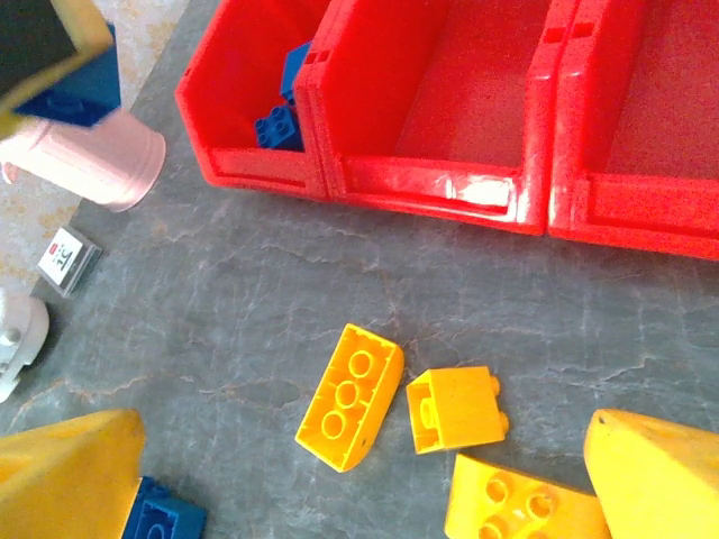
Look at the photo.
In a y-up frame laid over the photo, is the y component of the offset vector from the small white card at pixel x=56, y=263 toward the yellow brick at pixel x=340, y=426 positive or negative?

negative

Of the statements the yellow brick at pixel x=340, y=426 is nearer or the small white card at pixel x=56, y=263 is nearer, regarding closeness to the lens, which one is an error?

the small white card is nearer

